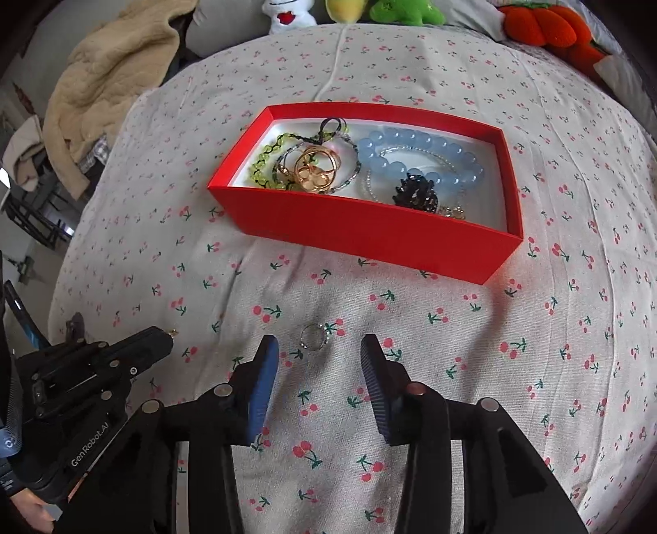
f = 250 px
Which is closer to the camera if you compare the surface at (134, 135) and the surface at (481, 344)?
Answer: The closer one is the surface at (481, 344).
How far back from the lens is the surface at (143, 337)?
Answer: That's 13.3 centimetres.
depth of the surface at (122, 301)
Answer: The camera is 19.0 centimetres from the surface at (122, 301).
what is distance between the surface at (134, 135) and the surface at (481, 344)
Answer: ~71.9 centimetres
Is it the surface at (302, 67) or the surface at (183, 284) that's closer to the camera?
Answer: The surface at (183, 284) is nearer the lens.
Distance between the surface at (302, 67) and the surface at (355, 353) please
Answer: Roughly 37.5 centimetres.
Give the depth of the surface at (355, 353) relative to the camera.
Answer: 13.8 centimetres from the camera.
